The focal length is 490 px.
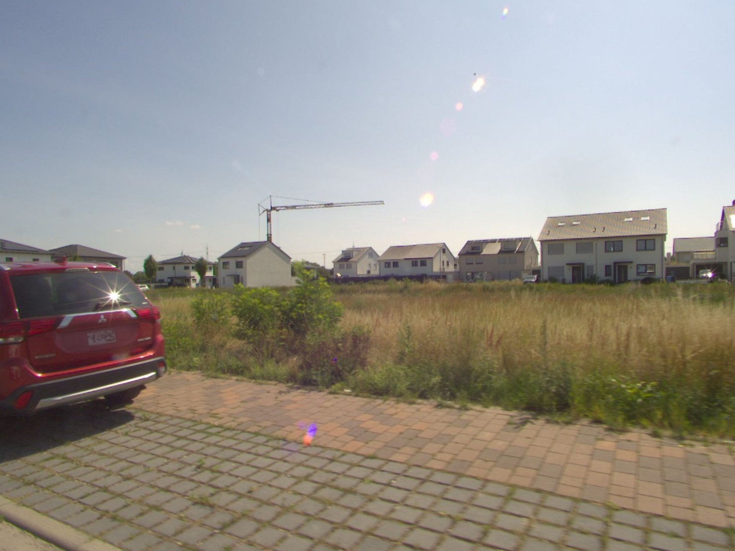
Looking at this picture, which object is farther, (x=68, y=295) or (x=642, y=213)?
(x=642, y=213)

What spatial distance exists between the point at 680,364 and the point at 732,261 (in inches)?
2468

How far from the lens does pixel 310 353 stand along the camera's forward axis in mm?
7133

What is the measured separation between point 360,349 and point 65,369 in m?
3.64

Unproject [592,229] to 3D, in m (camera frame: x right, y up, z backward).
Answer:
(28.59, 5.55, -62.01)

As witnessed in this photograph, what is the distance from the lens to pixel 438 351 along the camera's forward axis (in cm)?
616

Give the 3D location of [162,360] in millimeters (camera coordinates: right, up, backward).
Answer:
(-2238, -890, -5268)

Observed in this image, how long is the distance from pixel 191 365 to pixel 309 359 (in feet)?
7.18

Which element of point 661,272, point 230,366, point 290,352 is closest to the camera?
point 230,366

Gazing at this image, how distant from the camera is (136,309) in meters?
5.01

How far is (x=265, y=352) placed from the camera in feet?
25.2

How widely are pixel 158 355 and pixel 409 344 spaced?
11.5 ft

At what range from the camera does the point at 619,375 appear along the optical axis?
5.18m

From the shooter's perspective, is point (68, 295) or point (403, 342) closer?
point (68, 295)

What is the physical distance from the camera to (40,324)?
4.32 meters

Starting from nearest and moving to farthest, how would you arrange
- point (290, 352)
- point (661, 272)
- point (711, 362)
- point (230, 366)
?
1. point (711, 362)
2. point (230, 366)
3. point (290, 352)
4. point (661, 272)

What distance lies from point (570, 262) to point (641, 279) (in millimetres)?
8092

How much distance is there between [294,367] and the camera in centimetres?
678

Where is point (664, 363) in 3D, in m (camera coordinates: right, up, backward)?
(3.25, -0.93, -5.33)

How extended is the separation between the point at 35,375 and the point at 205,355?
388cm

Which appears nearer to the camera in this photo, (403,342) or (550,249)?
(403,342)

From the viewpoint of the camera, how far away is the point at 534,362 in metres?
6.04

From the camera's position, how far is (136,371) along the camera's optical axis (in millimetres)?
5025
